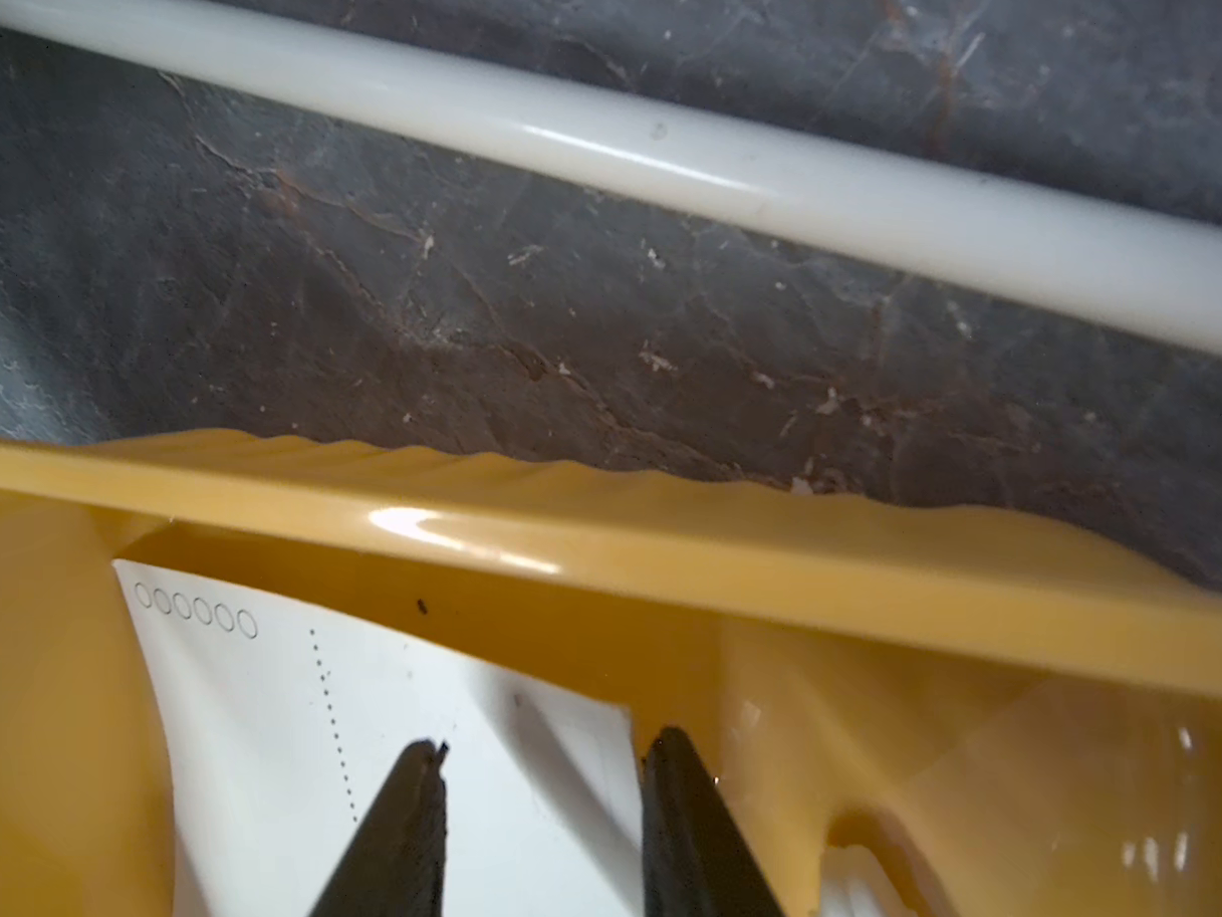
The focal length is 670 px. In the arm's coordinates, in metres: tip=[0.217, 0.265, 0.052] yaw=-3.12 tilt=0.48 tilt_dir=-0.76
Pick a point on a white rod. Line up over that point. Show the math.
White rod: at (558, 135)
Where the gripper would land: (612, 653)
Offset right in the picture ≈ -0.004 m
Offset up in the picture ≈ 0.087 m
Picture right, in the arm's axes = (cos(yaw), sin(yaw)) = (cos(-3.12), sin(-3.12)) = (-1.000, -0.022)
Picture up, in the arm's axes = (-sin(yaw), cos(yaw)) = (0.022, -1.000)
Move = offset right × picture right + offset up × picture up = -0.004 × (-1.000, -0.022) + 0.087 × (0.022, -1.000) = (0.006, -0.087) m
Target = tip + move = (0.217, 0.265) + (0.006, -0.087) = (0.223, 0.178) m
Distance to move = √(0.006² + (-0.087)²) = 0.087 m
Lined up before moving (within 0.02 m)? 0.087 ≥ 0.02, so no
